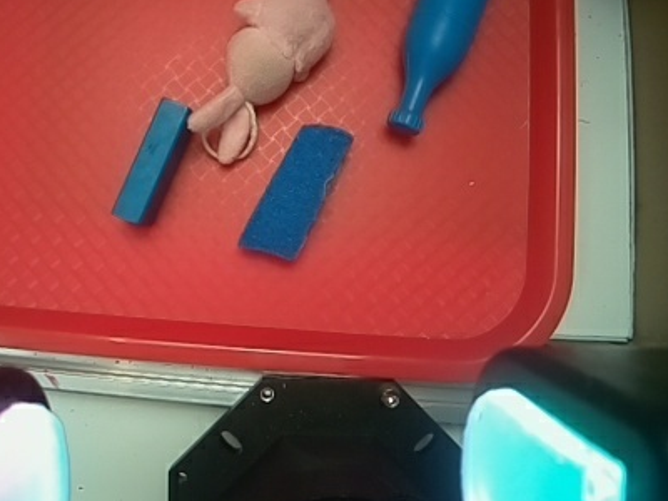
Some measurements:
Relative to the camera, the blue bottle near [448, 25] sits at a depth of 27 cm.
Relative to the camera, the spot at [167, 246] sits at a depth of 28 cm.
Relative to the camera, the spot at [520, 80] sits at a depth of 30 cm.
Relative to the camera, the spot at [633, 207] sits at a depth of 31 cm.
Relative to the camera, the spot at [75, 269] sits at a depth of 27 cm.
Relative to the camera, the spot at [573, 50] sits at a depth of 29 cm.
